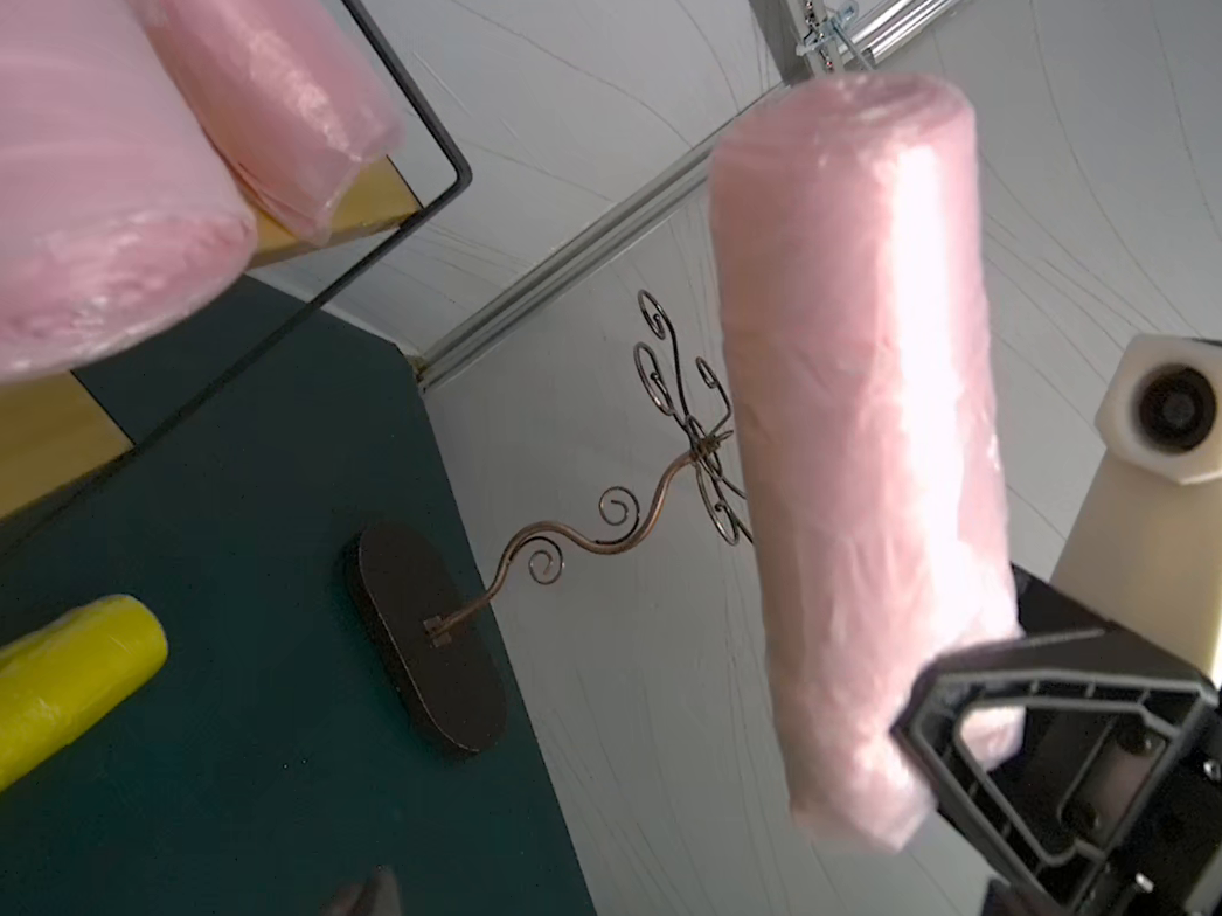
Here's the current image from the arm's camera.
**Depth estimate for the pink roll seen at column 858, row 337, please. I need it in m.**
0.125

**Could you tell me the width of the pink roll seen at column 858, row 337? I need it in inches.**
1.9

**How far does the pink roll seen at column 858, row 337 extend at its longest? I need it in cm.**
14.4

